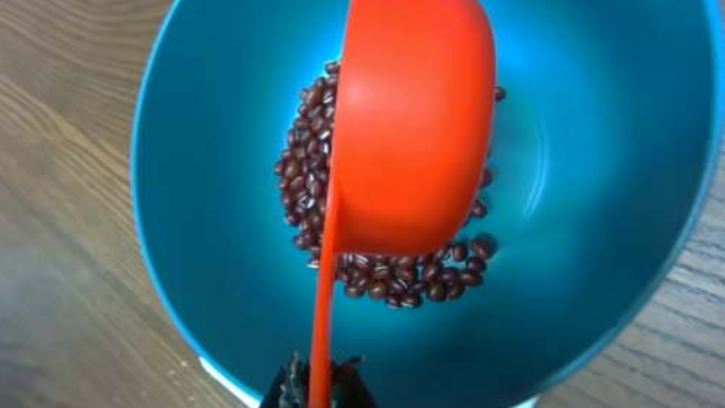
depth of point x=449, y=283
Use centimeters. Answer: Approximately 16.8 centimeters.
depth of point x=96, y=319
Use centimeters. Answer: Approximately 30.4 centimeters.
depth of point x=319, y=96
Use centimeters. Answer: Approximately 19.8 centimeters.
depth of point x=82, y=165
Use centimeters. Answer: Approximately 33.0 centimeters.
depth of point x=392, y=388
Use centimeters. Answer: Approximately 13.3 centimeters.
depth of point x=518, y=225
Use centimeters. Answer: Approximately 16.3 centimeters.
